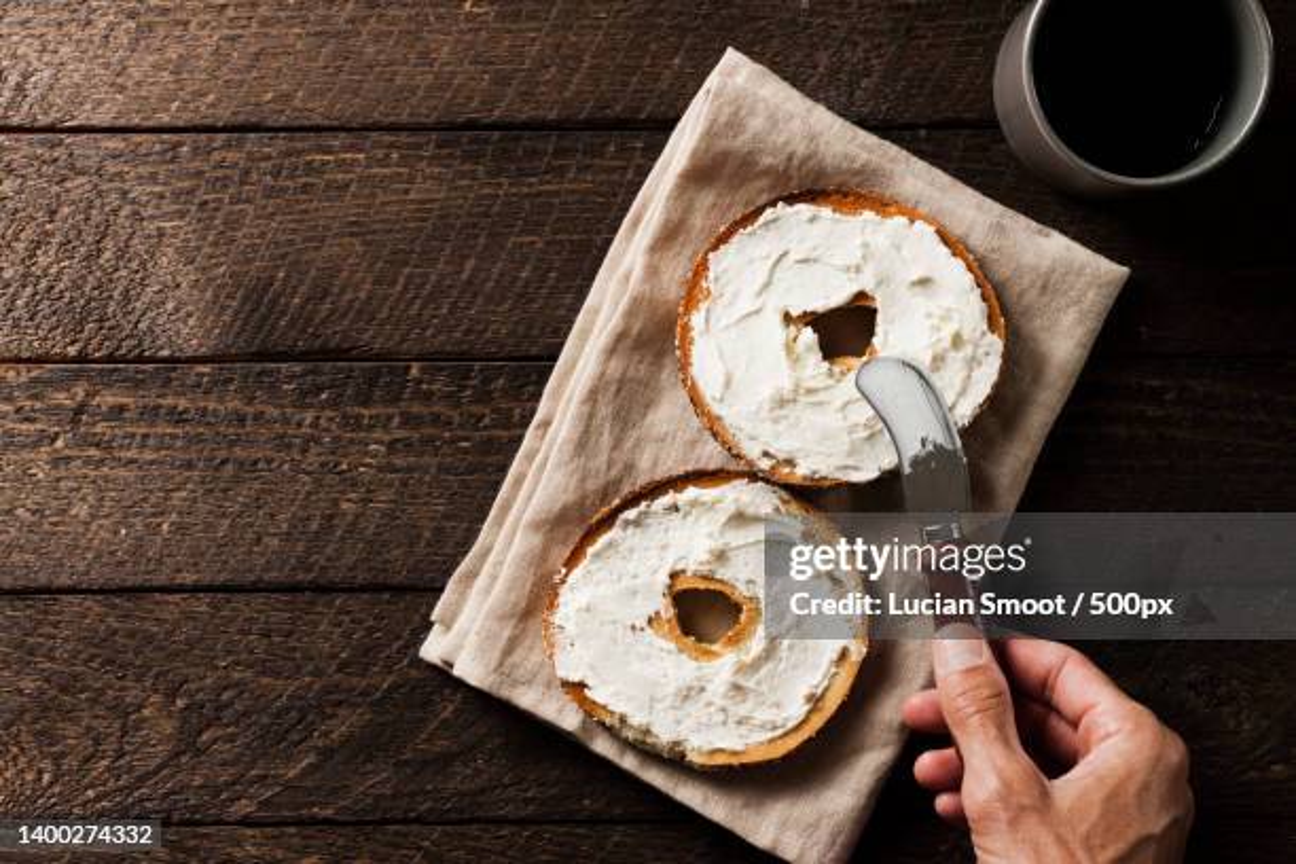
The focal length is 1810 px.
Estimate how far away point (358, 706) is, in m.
0.611
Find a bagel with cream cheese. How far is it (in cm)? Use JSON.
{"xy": [786, 354], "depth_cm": 57.4}
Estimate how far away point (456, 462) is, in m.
0.611
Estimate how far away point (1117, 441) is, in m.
0.611
